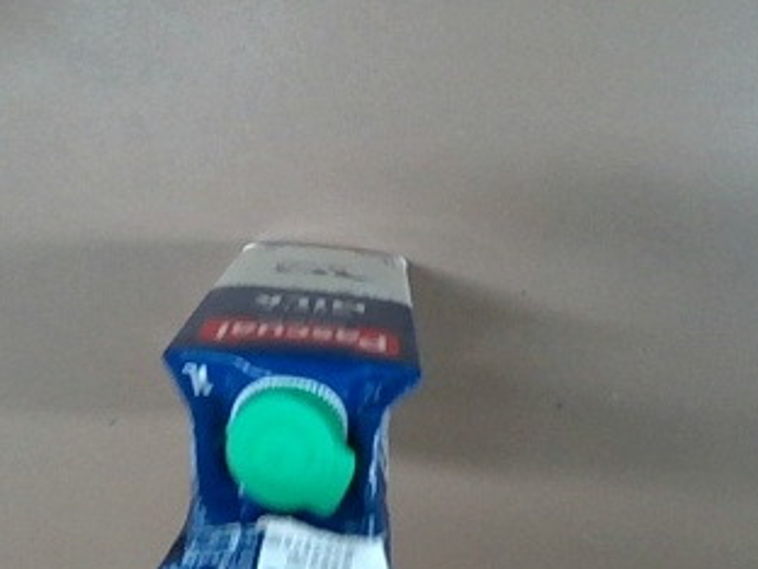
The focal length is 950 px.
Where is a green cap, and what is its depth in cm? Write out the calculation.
Location: (290, 455)
Opposite edges: (284, 512), (299, 379)
Size in pixels = sqrt((299 - 284)^2 + (512 - 379)^2) = 134 px
Real size: about 3.5 cm
Distance = focal length * real size / size in pixels = 950 * 3.5 / 134 = 24.8 cm
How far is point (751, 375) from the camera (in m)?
0.441
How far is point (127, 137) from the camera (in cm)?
41.9
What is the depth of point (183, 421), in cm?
45.4
